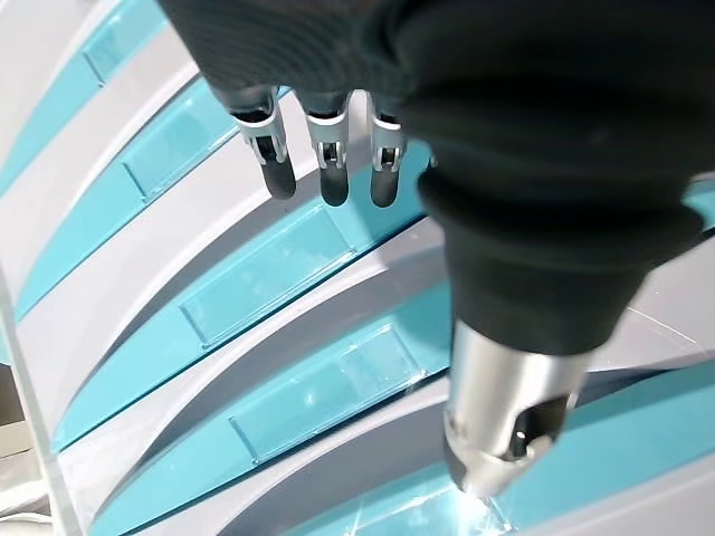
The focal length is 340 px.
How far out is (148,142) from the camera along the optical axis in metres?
0.22

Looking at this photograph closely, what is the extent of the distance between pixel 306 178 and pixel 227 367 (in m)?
0.11

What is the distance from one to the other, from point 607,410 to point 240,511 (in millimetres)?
171

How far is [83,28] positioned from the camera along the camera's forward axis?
0.869ft

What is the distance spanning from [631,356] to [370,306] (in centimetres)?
10.3

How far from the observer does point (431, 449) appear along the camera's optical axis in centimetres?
14.4

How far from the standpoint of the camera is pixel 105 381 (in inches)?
8.54

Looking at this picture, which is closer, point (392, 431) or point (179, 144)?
point (392, 431)

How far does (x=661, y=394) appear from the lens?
124mm

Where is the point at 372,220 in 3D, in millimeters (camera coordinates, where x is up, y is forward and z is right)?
(35, 161, 11)

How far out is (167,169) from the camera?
0.693 feet

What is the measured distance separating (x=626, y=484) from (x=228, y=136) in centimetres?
24.3

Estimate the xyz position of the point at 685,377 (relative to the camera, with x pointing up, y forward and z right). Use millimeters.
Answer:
(-31, 123, 121)

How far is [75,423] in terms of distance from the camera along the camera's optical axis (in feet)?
0.74

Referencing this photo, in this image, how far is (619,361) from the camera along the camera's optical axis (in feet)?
0.43

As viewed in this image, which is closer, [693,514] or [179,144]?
[693,514]

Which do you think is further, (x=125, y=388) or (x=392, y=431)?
(x=125, y=388)

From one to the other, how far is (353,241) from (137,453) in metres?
0.18

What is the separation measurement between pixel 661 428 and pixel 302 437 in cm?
14.4

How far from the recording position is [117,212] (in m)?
0.23

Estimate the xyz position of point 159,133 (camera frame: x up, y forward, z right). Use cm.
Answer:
(10.0, 21.6, -11.9)
